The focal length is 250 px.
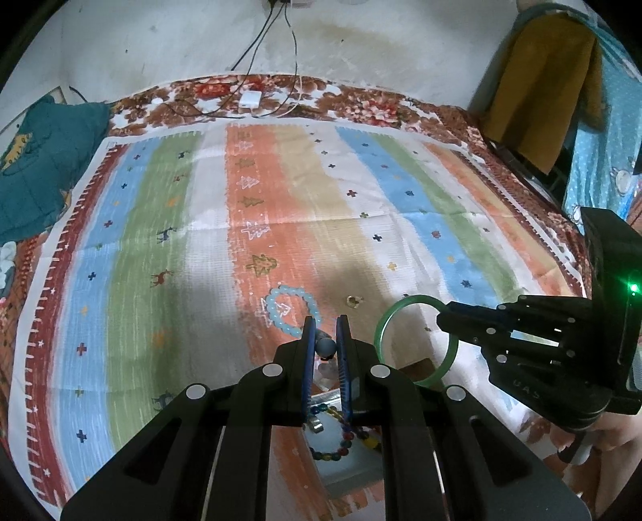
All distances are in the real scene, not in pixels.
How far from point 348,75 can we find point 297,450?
1206 mm

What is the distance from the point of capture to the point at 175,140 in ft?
1.612

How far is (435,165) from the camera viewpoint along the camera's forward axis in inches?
26.80

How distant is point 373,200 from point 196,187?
1.123ft

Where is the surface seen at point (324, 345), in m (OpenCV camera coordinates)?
(-0.001, 0.038, 0.112)

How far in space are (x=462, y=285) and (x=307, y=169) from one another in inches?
15.26

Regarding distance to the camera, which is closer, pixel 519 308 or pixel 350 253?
pixel 519 308

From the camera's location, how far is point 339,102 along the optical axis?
780 mm

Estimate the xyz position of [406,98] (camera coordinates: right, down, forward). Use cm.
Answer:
(38.7, -79.8, 94.0)

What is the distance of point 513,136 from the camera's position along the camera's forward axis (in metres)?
0.860

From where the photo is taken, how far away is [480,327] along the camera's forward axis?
0.472 ft

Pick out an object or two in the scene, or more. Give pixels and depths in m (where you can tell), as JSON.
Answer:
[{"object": "pastel bead bracelet", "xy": [326, 347]}, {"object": "striped cloth", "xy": [281, 192], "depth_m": 0.434}, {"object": "light blue bead bracelet", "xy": [291, 309]}, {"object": "multicolored bead bracelet", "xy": [344, 445]}, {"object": "grey jewelry tray", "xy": [353, 465], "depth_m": 0.192}, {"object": "small gold ring", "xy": [353, 299]}]

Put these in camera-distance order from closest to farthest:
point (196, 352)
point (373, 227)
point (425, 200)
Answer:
point (196, 352) < point (373, 227) < point (425, 200)

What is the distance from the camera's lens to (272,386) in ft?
0.225

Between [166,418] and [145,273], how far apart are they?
1.009 feet

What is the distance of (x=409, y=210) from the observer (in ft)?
1.568

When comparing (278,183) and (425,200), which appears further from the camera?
(425,200)

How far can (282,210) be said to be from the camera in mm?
404
